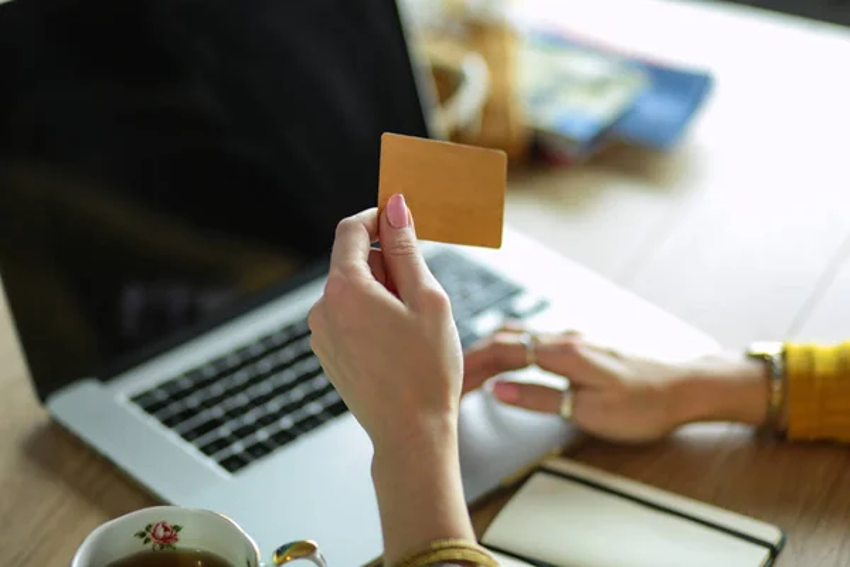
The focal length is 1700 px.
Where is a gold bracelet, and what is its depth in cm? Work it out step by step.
Location: (774, 380)
Endpoints: (768, 342), (778, 433)
Span in the image = √((778 - 768)² + (433 - 342)²) = 92 px
Physical span ≈ 6.0 cm
Depth = focal length · physical span / span in the image = 1700 · 6.0 / 92 = 110.9 cm
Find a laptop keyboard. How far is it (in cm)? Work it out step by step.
Location: (296, 379)
Endpoints: (172, 430), (514, 285)
Span in the image = √((514 - 172)² + (430 - 285)²) = 371 px
Physical span ≈ 24.8 cm
Depth = focal length · physical span / span in the image = 1700 · 24.8 / 371 = 113.6 cm
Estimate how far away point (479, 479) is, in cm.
107.4
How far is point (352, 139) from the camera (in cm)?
126.2
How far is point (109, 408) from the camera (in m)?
1.126
